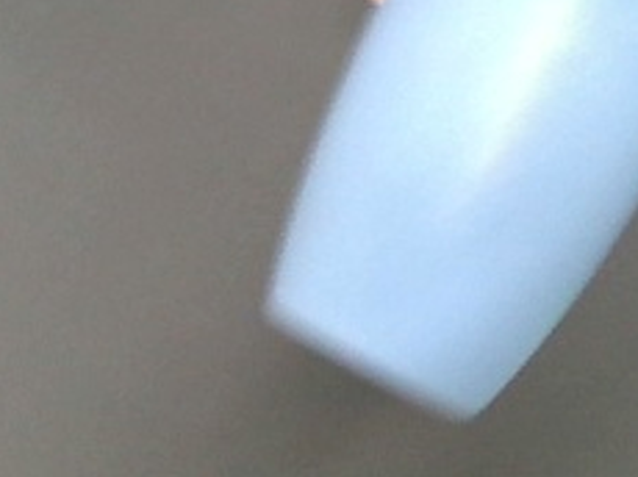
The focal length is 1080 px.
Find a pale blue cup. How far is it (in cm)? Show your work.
Location: (545, 48)
Endpoints: (355, 56), (635, 209)
Size in the image = √((635 − 355)² + (209 − 56)²) = 319 px
Physical size ≈ 6.9 cm
Depth = focal length × physical size / size in the image = 1080 × 6.9 / 319 = 23.4 cm
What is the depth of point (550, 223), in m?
0.216
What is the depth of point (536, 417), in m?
0.601
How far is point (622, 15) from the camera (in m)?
0.213
